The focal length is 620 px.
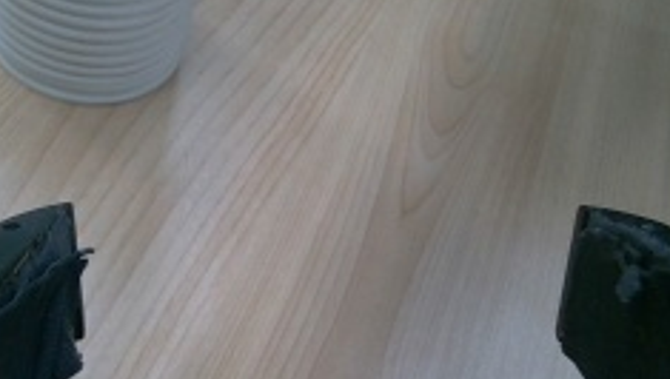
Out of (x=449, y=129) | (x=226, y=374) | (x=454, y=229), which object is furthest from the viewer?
(x=449, y=129)

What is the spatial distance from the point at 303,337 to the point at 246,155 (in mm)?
70

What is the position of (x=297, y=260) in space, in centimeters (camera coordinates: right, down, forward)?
(-1.3, 2.5, 21.1)

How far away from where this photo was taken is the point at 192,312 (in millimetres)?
188

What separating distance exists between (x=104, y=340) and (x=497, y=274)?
0.475ft

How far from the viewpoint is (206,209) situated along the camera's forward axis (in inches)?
8.21

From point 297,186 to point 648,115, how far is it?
195 mm

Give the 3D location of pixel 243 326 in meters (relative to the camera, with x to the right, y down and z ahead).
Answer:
(-0.029, 0.043, 0.192)

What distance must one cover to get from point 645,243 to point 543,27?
26.5cm

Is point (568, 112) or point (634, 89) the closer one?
point (568, 112)

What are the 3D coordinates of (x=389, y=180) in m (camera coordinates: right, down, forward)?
(0.020, -0.003, 0.244)

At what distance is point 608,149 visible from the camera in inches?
11.82

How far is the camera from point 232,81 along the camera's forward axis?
241mm

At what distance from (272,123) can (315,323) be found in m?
0.080

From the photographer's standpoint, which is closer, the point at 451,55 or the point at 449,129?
the point at 449,129

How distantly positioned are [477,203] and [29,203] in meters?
0.167

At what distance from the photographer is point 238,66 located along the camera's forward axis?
24.6 centimetres

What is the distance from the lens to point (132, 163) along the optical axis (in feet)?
0.679

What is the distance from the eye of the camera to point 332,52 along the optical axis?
269mm

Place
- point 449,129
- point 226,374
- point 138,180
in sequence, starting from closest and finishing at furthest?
point 226,374 < point 138,180 < point 449,129

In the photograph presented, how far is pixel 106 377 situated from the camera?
16.8 centimetres

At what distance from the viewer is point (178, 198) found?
207mm

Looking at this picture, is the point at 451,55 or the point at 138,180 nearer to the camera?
the point at 138,180
